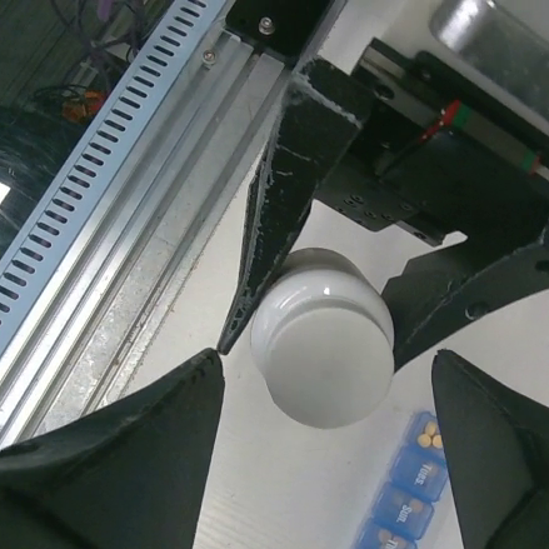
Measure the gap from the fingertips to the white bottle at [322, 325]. 0.014 metres
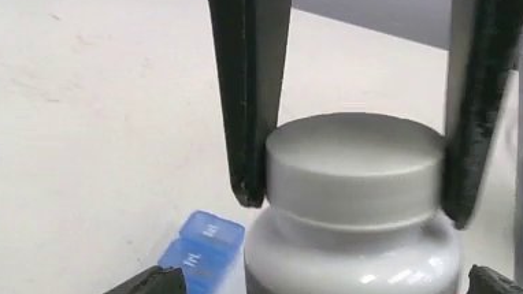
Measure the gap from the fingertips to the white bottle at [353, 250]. 0.047 metres
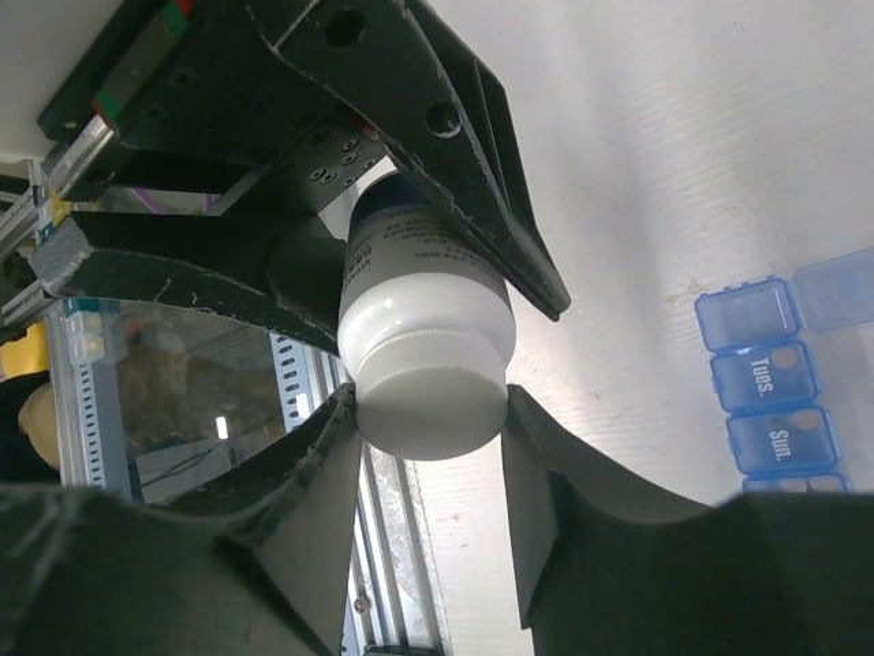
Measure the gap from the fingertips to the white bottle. 0.028 metres
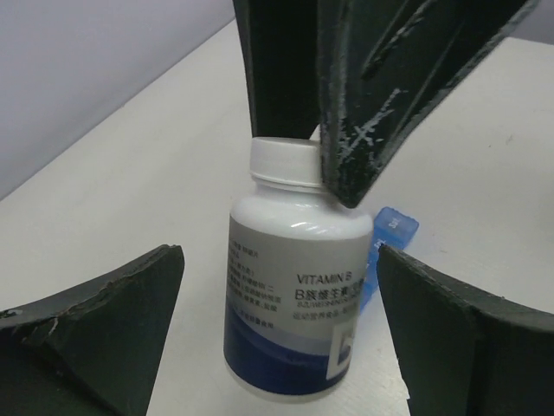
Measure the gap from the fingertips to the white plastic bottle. 0.051 metres
